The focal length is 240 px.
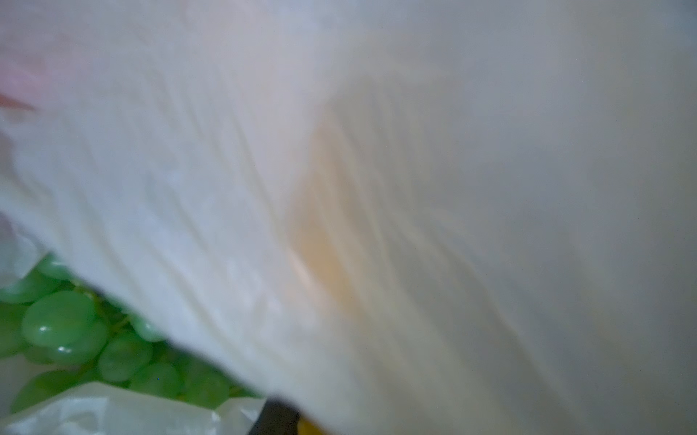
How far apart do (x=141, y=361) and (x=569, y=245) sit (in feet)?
0.742

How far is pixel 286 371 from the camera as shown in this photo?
0.362ft

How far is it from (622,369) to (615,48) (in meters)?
0.179

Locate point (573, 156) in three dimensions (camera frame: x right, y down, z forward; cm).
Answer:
(14.3, -3.4, 14.5)

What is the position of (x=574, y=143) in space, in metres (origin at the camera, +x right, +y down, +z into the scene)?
(0.144, -0.042, 0.146)

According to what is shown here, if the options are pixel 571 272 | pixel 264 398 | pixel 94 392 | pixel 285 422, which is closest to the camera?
pixel 285 422

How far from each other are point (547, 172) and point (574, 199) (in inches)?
0.83

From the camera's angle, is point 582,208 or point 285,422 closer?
point 285,422

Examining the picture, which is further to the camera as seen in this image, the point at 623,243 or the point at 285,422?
the point at 623,243

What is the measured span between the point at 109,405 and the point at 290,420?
7.7cm

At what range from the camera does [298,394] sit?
0.070 meters

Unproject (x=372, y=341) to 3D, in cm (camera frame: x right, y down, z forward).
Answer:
(1.9, 5.7, 11.9)

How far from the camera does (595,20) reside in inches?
6.00

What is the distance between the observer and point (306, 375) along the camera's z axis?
10.8cm

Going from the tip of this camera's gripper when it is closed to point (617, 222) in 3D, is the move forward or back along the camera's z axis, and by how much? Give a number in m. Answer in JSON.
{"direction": "forward", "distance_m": 0.049}

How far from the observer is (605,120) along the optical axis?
0.148 meters

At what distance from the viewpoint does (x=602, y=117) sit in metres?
0.148

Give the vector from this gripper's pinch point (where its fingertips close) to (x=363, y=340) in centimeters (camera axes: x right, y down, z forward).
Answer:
(1.5, 0.6, 2.4)

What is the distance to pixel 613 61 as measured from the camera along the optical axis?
0.151m

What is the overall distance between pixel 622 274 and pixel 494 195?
0.085 metres

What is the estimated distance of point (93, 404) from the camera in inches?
3.37

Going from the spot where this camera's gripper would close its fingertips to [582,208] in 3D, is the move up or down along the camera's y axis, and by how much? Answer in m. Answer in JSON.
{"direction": "up", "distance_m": 0.055}

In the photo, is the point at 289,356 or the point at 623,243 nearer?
the point at 289,356

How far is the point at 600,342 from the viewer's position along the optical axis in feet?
0.447

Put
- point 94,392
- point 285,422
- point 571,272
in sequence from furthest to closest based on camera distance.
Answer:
point 571,272 → point 94,392 → point 285,422

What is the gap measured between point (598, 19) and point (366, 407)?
251 mm

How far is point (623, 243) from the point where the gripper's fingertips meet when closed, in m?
0.181
